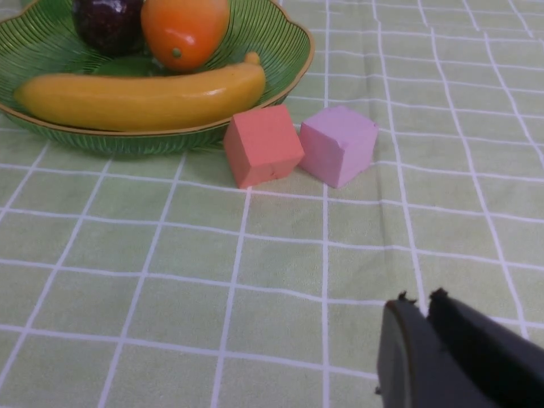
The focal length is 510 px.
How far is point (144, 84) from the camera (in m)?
0.343
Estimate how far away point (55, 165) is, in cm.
34.3
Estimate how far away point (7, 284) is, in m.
0.270
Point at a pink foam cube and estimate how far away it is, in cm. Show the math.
Location: (338, 134)
Edges: (318, 178), (352, 110)
Apparent size = sqrt((352 - 318)^2 + (178 - 110)^2) = 76 px
True size: about 4.7 cm
Depth = focal length * true size / apparent size = 510 * 4.7 / 76 = 31.5 cm
